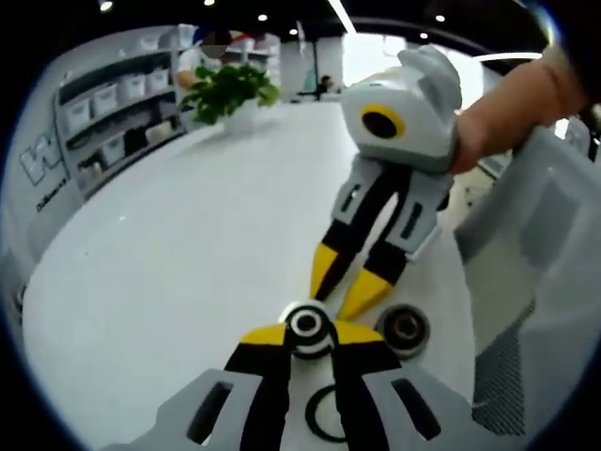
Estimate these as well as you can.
What's the depth to the surface at (275, 318), in m? -> about 0.146 m
How far into the scene is the surface at (191, 332), counting from the camera, in m? -> about 0.136 m
How far is the surface at (152, 147) from where the picture was taken, in m? -> about 1.580 m
depth from camera for the surface at (406, 146)
(Unit: m) -> about 0.105 m
